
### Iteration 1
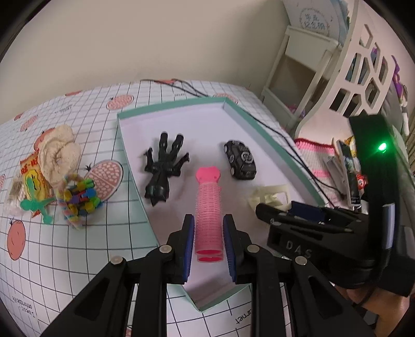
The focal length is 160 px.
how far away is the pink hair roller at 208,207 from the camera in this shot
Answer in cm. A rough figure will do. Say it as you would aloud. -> Fourteen centimetres.

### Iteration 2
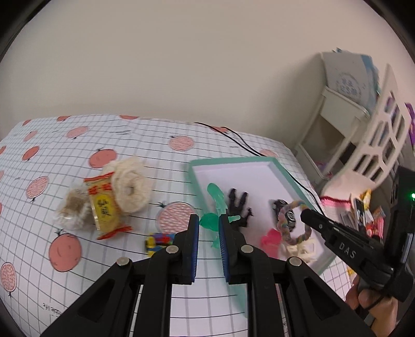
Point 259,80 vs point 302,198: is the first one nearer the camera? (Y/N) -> N.
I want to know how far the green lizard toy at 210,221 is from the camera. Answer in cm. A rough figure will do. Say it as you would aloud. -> Fourteen centimetres.
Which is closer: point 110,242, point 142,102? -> Point 110,242.

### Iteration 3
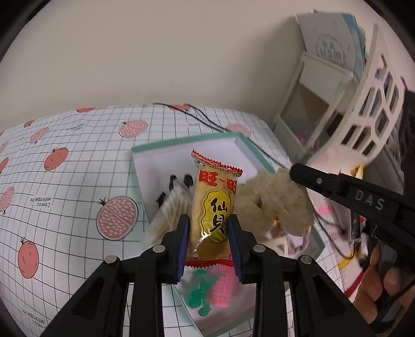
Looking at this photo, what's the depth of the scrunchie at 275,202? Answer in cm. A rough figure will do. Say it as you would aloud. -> Fifteen centimetres.
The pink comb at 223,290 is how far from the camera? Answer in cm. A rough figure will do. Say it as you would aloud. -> Fourteen centimetres.
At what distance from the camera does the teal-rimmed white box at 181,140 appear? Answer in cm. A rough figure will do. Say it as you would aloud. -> Twenty-eight centimetres.
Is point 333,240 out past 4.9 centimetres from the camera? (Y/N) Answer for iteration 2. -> Y.
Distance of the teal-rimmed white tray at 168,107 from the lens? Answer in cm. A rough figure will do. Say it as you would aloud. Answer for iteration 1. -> Twenty-seven centimetres.
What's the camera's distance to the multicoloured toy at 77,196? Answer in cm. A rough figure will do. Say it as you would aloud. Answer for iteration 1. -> Thirteen centimetres.
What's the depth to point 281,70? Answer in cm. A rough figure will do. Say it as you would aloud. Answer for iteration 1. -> Forty-five centimetres.
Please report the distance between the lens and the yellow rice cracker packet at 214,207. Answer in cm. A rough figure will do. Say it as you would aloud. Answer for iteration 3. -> Twelve centimetres.
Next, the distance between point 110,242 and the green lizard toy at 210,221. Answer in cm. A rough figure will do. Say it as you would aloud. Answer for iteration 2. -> Sixteen centimetres.
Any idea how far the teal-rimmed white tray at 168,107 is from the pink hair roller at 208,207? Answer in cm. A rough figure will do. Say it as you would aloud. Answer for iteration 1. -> Twenty-one centimetres.
